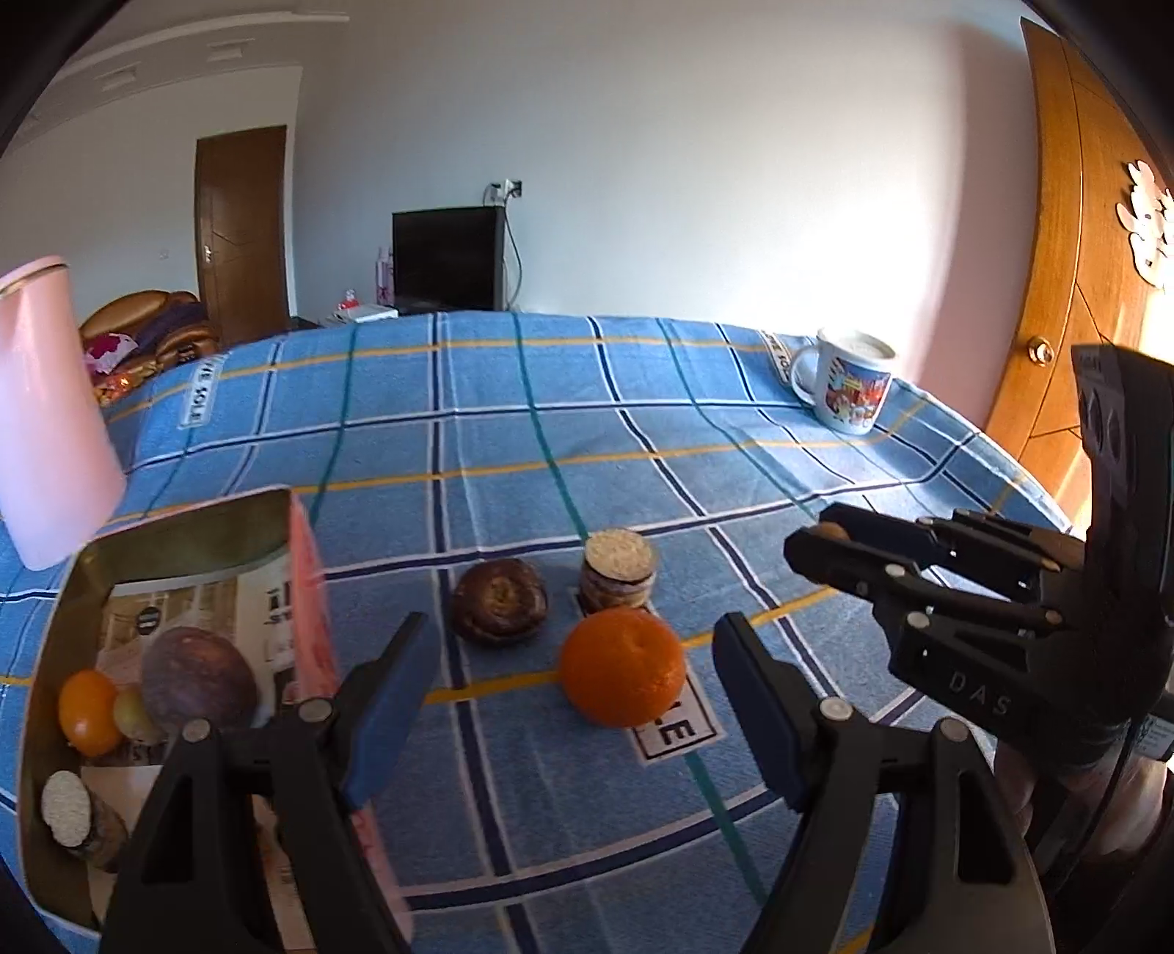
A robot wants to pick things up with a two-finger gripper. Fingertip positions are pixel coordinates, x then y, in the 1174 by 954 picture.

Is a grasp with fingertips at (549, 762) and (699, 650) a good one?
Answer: Yes

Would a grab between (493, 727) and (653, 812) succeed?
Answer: No

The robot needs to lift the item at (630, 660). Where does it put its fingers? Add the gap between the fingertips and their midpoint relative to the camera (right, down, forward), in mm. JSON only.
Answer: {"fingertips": [[533, 660], [700, 708]], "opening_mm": 67, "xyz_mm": [16, 70, 160]}

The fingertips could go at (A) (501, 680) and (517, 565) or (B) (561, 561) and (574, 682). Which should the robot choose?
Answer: A

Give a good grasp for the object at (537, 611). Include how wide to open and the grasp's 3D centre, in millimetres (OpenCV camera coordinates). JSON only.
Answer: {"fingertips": [[489, 558], [511, 690]], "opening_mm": 74, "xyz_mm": [-32, 49, 186]}

